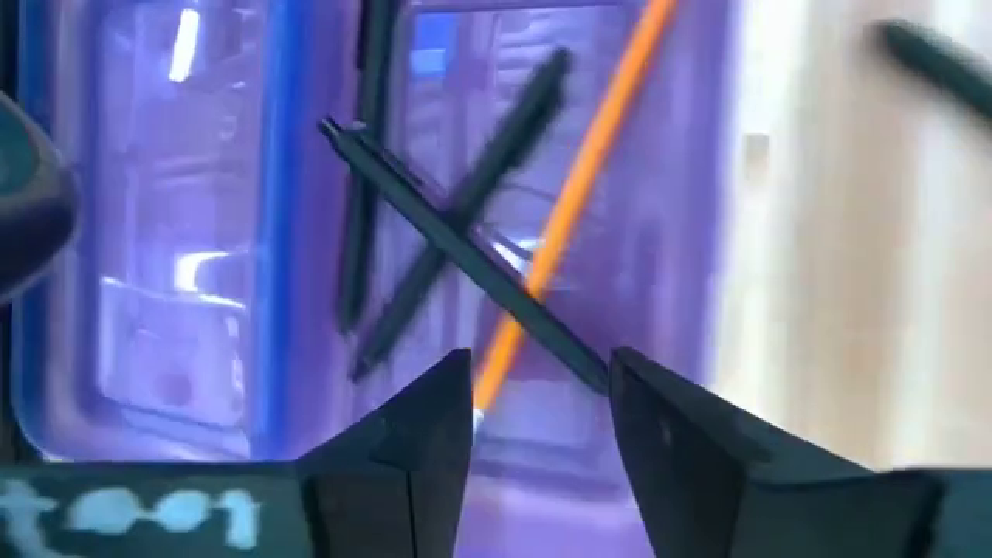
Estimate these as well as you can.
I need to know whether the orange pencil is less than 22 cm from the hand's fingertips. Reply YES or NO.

YES

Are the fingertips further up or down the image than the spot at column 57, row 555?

up

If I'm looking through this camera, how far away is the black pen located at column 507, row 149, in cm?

18.0 cm

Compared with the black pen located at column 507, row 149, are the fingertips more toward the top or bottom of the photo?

bottom

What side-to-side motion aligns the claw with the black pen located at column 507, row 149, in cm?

left 0.8 cm

